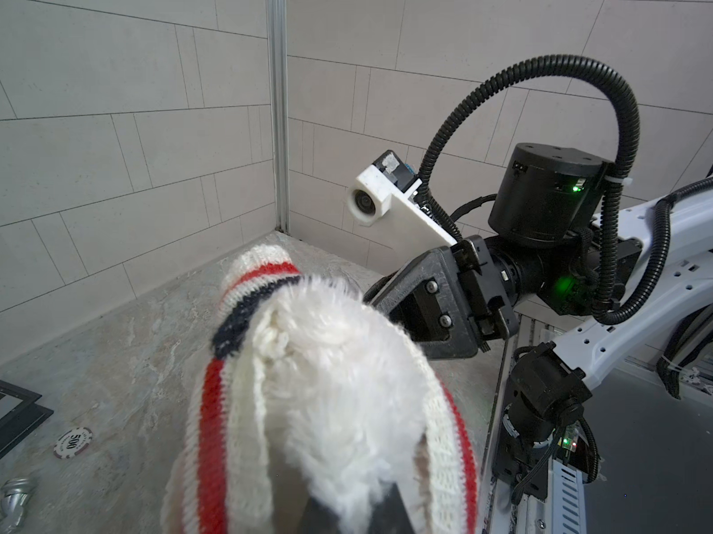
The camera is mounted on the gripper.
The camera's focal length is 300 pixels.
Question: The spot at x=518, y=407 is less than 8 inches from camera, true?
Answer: no

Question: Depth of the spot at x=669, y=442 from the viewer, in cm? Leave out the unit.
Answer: 49.1

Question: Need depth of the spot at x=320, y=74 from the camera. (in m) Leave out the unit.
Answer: 0.760

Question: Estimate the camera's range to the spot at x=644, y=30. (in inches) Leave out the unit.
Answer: 19.1

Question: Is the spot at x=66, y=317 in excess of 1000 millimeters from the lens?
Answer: no

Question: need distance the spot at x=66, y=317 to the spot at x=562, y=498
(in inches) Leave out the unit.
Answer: 34.6

